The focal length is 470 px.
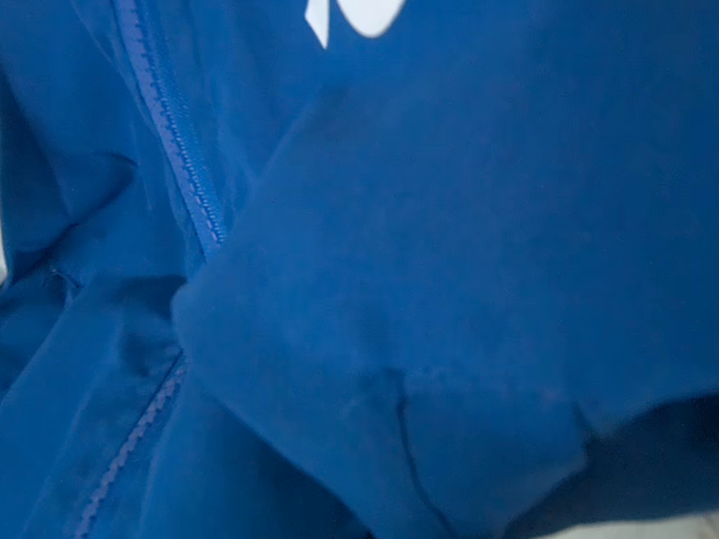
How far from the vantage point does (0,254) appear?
193 mm

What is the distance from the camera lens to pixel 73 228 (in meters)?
0.199

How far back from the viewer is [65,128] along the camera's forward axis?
7.28 inches

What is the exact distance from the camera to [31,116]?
0.186m

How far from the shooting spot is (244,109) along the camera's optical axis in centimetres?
13.4

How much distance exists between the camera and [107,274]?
0.190 m

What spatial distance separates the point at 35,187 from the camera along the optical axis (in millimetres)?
191

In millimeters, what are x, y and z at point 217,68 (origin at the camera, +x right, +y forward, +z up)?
(-40, 139, 55)

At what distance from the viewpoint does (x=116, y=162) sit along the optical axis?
0.614ft

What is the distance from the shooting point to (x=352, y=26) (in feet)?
0.380
